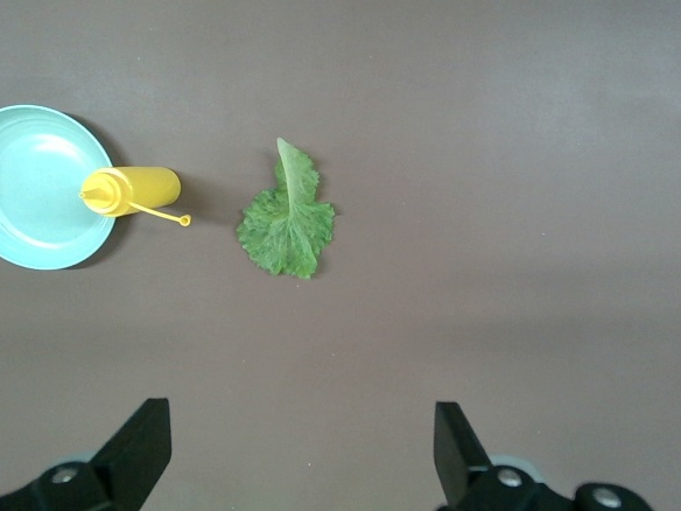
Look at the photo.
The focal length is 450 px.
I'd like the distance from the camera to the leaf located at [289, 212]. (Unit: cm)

About 55.2 centimetres from the camera.

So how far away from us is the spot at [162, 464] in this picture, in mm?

Its depth is about 144 millimetres.

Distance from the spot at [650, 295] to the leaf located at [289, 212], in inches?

roughly 19.0 inches

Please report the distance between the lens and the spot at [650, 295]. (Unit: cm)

I'd estimate 59.3 centimetres.

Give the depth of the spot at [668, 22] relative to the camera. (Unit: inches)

That's 20.7 inches.

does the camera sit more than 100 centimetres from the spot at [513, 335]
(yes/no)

No.

